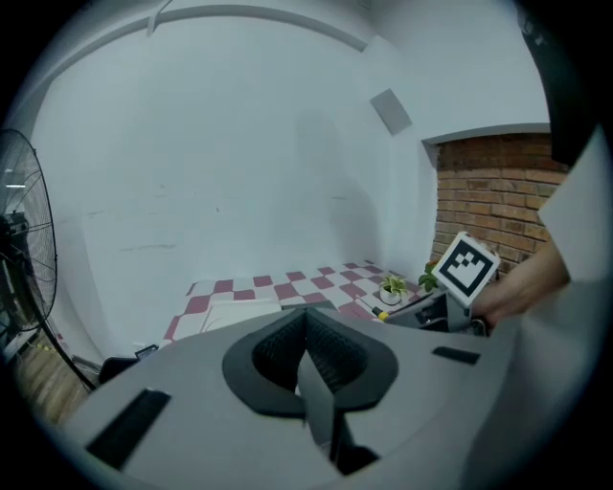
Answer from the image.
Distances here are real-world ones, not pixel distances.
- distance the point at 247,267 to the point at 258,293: 4.9 inches
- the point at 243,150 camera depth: 16.3 inches
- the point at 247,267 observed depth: 19.6 inches
